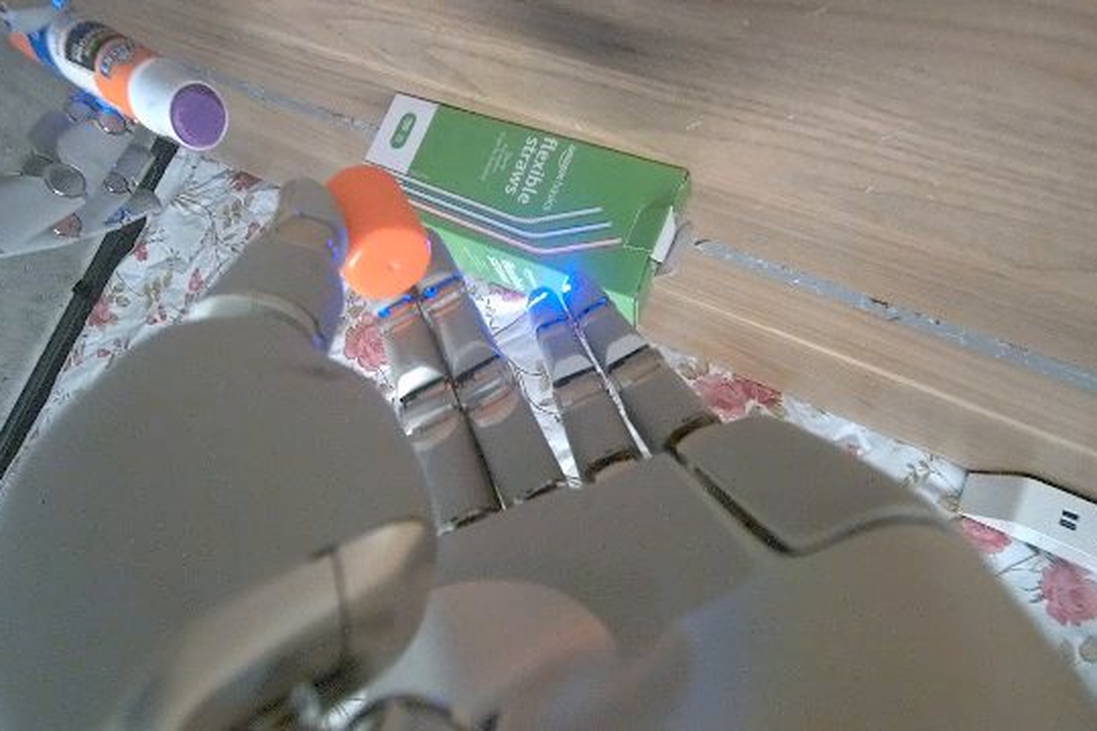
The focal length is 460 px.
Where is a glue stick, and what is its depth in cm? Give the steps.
Location: (141, 82)
Edges: (108, 99), (140, 45)
Span in pixels = sqrt((140 - 108)^2 + (99 - 45)^2) = 63 px
Physical span: about 2.4 cm
Depth = focal length * physical span / span in pixels = 460 * 2.4 / 63 = 17.5 cm
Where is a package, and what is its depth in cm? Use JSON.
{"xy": [543, 204], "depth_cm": 25.8}
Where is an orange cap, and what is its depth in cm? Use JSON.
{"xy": [389, 254], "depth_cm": 13.1}
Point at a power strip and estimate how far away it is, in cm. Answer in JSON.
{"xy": [1039, 514], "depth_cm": 41.2}
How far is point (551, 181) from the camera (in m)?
0.259
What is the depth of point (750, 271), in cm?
31.0
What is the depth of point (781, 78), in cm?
17.2
